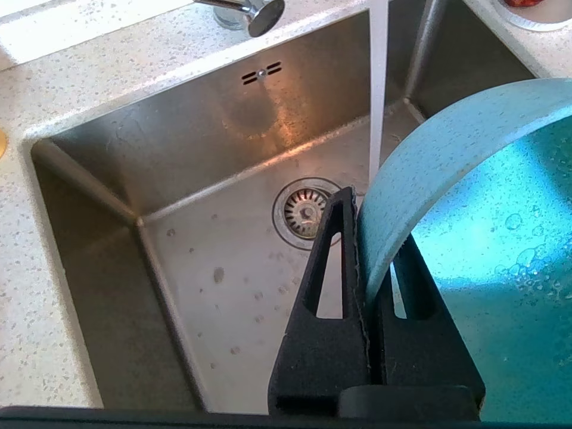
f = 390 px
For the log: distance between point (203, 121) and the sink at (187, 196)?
That's roughly 14 centimetres.
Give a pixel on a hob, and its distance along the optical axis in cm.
I can't find the hob in this picture.
